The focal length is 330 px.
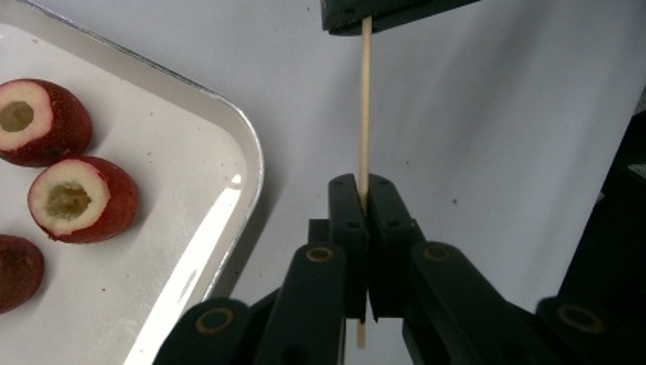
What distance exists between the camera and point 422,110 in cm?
14.0

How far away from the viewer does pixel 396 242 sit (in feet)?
0.24

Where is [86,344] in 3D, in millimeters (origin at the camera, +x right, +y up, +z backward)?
(-90, -61, -124)

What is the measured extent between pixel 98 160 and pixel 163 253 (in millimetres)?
41

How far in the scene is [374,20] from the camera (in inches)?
3.05

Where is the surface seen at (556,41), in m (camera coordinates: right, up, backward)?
(0.103, 0.062, -0.145)

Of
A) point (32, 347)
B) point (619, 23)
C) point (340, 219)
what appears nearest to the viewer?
point (340, 219)

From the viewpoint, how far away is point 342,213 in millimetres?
79

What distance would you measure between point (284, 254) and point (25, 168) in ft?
0.35

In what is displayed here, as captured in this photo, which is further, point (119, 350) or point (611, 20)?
point (611, 20)

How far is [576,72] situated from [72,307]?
0.752 feet

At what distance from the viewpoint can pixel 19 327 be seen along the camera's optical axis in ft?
0.41

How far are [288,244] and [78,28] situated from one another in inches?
4.35

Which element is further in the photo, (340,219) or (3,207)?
(3,207)

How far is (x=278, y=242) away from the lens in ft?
0.44

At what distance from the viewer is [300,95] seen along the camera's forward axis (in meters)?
0.14

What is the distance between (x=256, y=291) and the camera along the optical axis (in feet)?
0.43
